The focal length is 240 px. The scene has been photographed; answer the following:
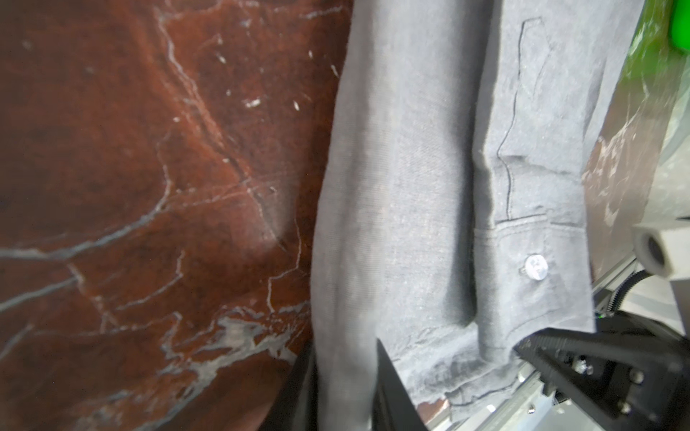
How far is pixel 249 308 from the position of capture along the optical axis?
81 millimetres

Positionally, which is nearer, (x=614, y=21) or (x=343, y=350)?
(x=343, y=350)

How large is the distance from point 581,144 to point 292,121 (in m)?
0.177

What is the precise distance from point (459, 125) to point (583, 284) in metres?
0.118

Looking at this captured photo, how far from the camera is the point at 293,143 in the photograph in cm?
7.8

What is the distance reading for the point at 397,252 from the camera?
96 mm

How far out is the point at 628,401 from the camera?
157 mm

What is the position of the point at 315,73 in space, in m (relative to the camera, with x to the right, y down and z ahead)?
(-0.009, -0.042, 0.078)

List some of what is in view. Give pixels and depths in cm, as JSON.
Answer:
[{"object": "buttoned cuff", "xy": [523, 295], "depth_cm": 11.7}]

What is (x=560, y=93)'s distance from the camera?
13.1 centimetres

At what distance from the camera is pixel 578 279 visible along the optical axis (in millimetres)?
133

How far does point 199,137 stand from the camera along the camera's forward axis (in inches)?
2.55

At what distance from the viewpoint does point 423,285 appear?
0.344 ft

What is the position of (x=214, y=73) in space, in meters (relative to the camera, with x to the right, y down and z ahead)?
(-0.034, -0.035, 0.064)

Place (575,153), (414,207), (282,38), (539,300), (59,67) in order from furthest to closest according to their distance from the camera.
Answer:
(575,153) → (539,300) → (414,207) → (282,38) → (59,67)

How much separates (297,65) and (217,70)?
23mm

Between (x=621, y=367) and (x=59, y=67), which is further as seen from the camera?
(x=621, y=367)
